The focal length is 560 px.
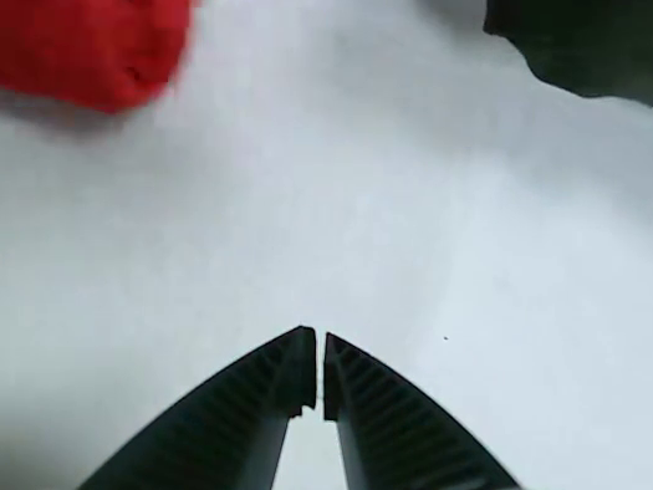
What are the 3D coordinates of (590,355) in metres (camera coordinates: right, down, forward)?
(0.099, 0.041, 0.206)

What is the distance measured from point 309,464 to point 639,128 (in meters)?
0.169

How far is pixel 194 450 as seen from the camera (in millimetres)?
90

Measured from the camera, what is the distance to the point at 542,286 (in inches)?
7.97

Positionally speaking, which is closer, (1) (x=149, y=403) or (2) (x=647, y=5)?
(2) (x=647, y=5)

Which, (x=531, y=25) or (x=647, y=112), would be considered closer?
(x=531, y=25)

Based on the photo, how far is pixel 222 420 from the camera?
0.322 feet

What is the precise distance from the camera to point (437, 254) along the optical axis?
19.8cm

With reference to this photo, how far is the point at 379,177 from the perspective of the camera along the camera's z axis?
7.61 inches

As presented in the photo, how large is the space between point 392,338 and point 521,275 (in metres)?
0.053

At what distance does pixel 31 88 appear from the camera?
169 millimetres

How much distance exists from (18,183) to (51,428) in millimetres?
81

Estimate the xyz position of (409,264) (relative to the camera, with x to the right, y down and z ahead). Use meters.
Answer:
(0.029, 0.007, 0.197)

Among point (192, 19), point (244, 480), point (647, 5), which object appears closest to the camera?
point (244, 480)

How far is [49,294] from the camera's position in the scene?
0.186 m

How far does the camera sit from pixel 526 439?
0.680ft

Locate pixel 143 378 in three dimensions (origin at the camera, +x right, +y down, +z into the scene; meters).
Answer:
(-0.062, 0.045, 0.192)

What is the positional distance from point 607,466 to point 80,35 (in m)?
0.230

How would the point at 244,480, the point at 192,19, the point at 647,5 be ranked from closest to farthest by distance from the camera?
the point at 244,480, the point at 647,5, the point at 192,19

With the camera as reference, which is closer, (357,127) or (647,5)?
(647,5)

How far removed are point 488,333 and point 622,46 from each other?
103mm

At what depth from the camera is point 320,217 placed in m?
0.193
